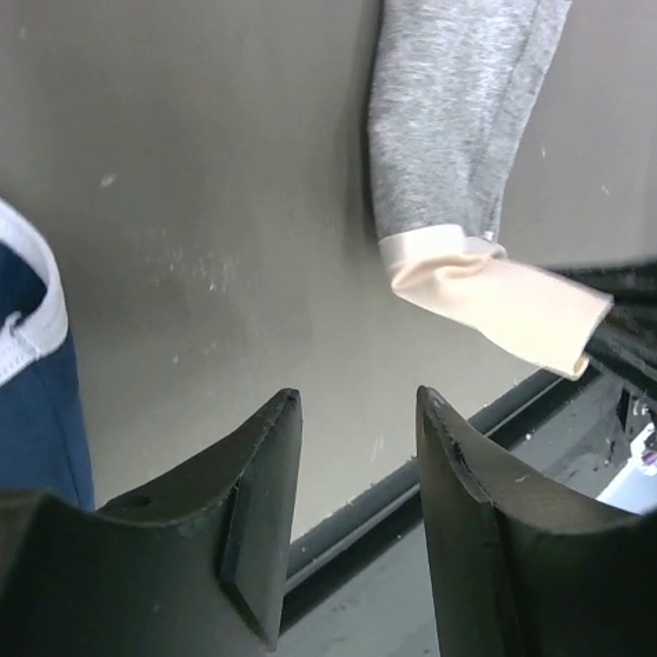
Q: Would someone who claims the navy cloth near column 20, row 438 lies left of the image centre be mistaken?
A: No
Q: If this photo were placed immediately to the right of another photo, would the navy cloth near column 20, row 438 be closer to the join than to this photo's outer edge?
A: Yes
